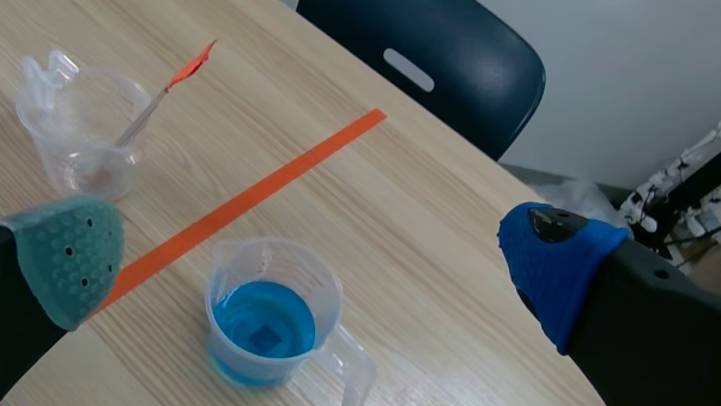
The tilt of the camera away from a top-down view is 42°.
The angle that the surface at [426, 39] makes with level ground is 69°.
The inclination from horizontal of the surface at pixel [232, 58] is 0°.
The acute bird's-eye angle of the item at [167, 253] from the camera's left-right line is 51°.
